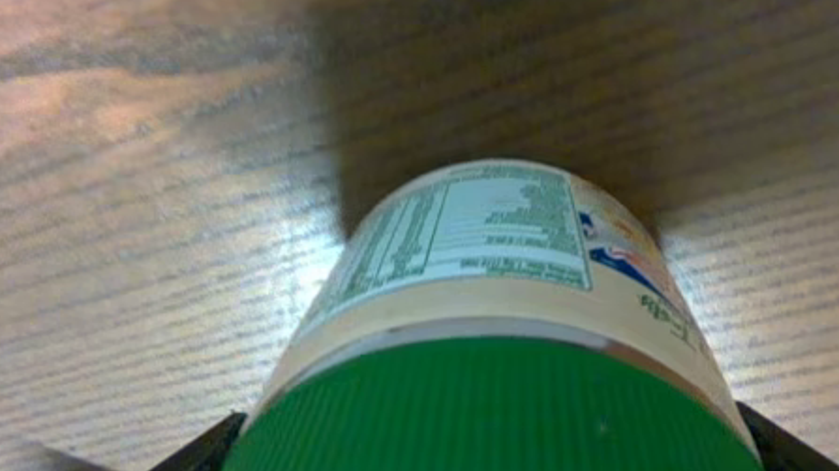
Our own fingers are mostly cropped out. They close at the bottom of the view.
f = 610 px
distance, fingertips to the lid at pixel <470, 455>:
4.5 centimeters.
